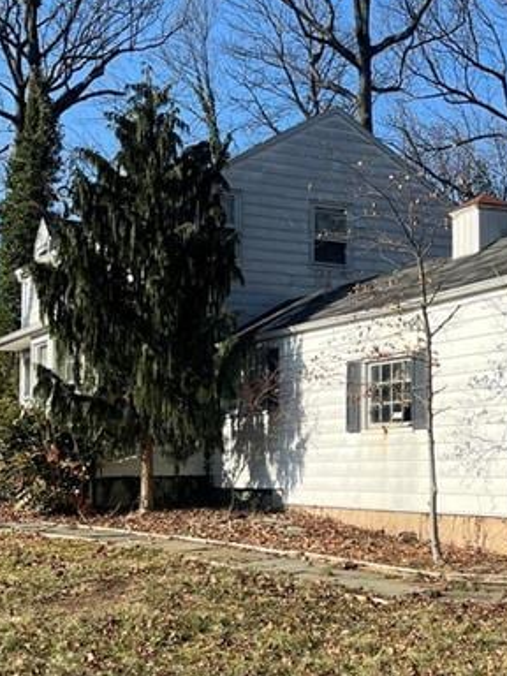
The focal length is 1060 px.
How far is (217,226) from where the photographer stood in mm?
15638

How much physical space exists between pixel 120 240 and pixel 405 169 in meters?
6.91

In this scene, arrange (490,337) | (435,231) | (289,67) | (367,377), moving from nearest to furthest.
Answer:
1. (490,337)
2. (367,377)
3. (435,231)
4. (289,67)

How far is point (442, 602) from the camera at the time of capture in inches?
319

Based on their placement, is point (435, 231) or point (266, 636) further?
point (435, 231)

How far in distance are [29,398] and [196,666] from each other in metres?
15.0

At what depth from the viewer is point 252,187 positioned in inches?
736

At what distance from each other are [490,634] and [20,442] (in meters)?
11.0

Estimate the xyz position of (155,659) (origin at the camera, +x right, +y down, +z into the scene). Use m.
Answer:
(-0.63, 2.08, 6.87)

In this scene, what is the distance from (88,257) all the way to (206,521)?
3.97 m

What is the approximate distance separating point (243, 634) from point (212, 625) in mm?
333

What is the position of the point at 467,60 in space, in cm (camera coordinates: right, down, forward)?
(577, -748, 2853)

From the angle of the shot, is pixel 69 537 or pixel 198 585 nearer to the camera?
pixel 198 585

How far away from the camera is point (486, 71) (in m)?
28.5

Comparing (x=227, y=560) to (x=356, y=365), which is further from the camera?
(x=356, y=365)

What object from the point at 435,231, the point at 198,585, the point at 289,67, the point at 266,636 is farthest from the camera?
the point at 289,67

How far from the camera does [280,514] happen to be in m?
14.8

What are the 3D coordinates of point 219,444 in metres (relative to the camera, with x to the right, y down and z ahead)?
(-0.51, 1.61, 16.04)

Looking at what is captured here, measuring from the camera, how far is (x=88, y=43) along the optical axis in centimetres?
3122

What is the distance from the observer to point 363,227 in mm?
19441

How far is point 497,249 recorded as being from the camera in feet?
43.5

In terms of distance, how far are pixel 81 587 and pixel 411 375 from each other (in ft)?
16.6

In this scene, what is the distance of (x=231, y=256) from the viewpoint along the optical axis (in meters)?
15.6
